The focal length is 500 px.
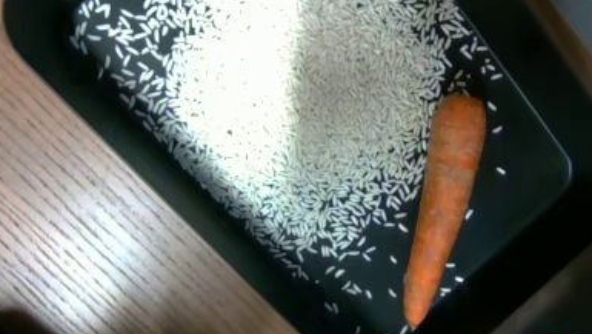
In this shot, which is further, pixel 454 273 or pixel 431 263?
pixel 454 273

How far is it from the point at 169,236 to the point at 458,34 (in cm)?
19.1

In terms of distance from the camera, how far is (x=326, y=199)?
275mm

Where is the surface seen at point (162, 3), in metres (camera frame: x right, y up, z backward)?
(-0.065, 0.080, -0.256)

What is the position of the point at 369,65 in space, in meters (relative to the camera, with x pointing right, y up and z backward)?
(0.040, 0.053, -0.267)

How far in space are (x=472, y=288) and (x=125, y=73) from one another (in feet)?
0.74

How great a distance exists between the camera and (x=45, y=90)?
26.0cm

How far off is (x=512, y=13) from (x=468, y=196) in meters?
0.09

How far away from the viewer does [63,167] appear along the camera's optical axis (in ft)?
0.87

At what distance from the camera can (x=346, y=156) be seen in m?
0.27

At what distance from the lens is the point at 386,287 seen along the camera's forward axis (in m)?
0.28

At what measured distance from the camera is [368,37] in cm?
26.6

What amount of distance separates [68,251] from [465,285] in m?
0.22

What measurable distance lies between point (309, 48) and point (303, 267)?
118 millimetres

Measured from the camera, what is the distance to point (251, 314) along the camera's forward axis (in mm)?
283

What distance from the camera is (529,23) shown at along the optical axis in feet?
0.79

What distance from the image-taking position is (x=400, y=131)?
0.896 ft

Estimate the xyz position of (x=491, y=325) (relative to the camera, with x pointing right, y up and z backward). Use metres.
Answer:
(0.106, -0.085, -0.258)

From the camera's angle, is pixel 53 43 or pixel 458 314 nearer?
pixel 53 43

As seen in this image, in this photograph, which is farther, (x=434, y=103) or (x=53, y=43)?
(x=434, y=103)

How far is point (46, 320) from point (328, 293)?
15.5 cm
